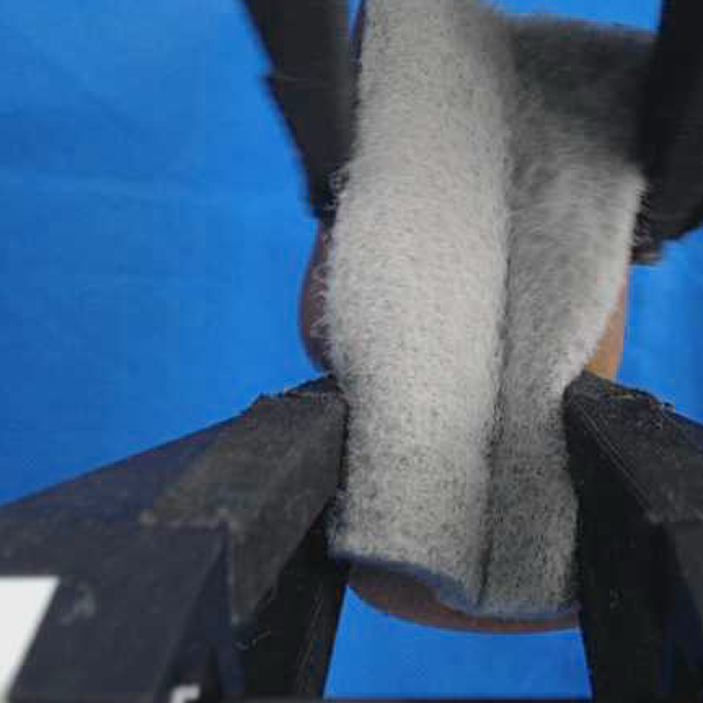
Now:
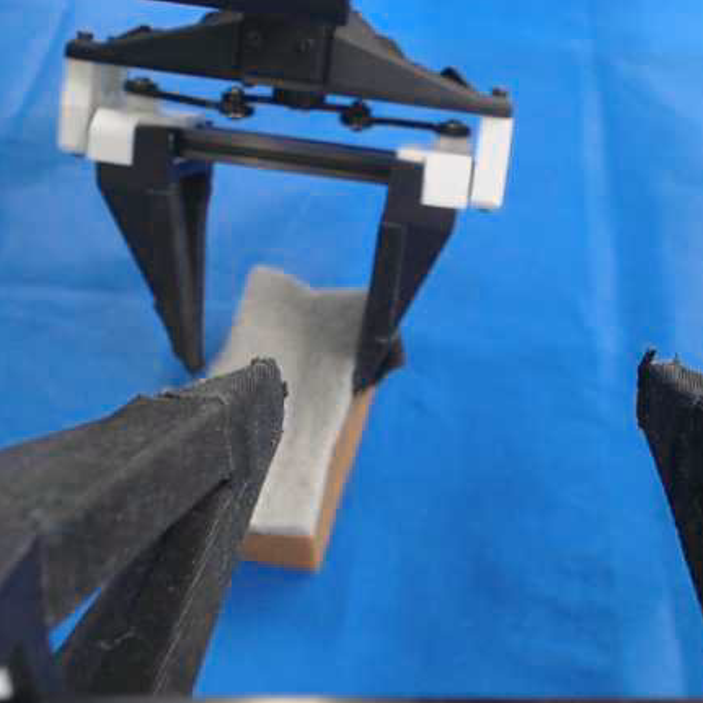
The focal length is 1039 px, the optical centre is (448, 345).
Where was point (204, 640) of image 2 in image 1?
on the gripper
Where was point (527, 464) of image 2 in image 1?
hidden
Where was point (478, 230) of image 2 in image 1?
hidden
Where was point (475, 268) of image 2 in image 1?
hidden
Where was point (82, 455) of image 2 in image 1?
on the gripper
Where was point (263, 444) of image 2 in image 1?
on the gripper
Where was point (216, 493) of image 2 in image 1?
on the gripper
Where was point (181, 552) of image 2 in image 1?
on the gripper
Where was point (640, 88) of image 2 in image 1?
out of view
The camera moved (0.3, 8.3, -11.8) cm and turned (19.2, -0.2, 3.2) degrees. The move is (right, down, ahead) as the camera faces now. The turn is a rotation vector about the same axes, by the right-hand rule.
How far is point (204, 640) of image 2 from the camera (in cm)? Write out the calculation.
Same point in image 1: it moves with the camera, so can't triangulate
Depth by eye ≈ 13.5 cm
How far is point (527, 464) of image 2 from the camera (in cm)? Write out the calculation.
Same point in image 1: hidden, so can't triangulate
Depth by eye ≈ 37.8 cm
